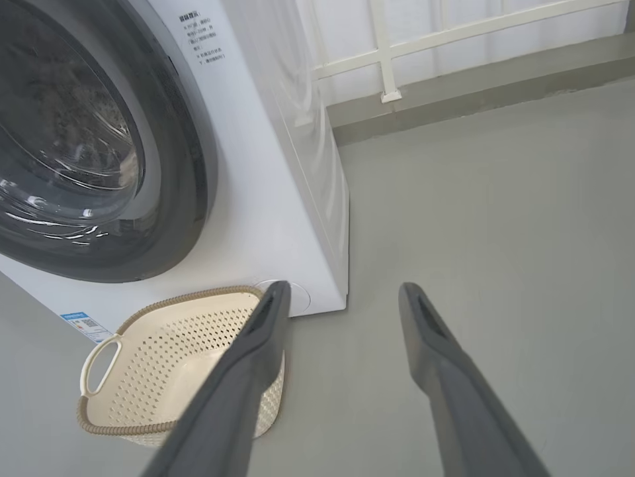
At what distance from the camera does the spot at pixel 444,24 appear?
39.3 inches

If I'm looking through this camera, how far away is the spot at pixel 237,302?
21.9 inches

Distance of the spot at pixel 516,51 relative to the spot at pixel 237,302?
47.9 inches

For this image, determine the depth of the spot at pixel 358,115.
41.7 inches

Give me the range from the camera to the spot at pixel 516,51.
41.6 inches

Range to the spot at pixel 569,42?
40.2 inches

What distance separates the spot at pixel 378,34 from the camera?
39.3 inches

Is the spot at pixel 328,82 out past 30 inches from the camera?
yes

